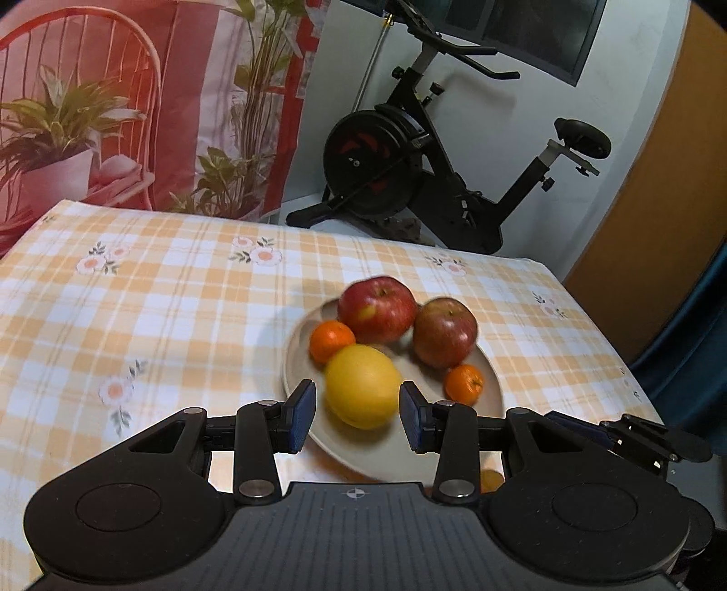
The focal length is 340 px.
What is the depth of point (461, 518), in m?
0.05
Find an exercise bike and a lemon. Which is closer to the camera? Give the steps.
Exercise bike: pixel (375, 173), depth ≈ 128.6 cm
Lemon: pixel (362, 378), depth ≈ 22.4 cm
Compare the depths: 22.4 < 128.6
Closer to the camera: lemon
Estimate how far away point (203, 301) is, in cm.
30.7
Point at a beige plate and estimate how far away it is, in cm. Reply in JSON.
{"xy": [380, 454], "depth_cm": 23.8}
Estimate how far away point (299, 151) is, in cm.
139.7
